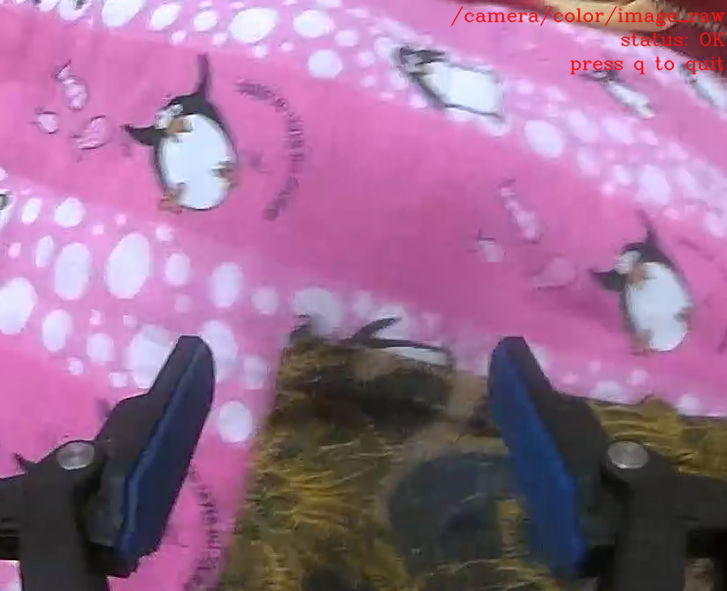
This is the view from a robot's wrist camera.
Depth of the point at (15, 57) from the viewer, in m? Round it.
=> Around 0.19 metres.
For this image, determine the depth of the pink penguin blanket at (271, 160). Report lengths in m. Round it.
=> I'd say 0.19 metres.
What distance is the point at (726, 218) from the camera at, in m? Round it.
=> It's about 0.22 metres away.
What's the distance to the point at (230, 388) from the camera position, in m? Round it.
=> 0.19 metres.
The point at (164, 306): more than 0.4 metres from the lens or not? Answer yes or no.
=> no
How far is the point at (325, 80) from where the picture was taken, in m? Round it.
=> 0.19 metres, roughly.
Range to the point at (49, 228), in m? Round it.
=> Close to 0.19 metres.
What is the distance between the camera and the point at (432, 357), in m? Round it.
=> Depth: 0.19 metres.
